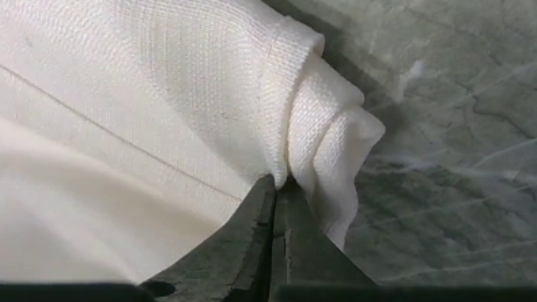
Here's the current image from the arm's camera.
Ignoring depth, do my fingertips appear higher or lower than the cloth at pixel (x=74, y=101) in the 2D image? lower
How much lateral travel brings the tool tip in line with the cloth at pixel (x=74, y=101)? 6.5 cm left
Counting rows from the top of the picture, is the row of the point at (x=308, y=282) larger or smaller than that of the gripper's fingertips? larger
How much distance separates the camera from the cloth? roughly 16.6 cm
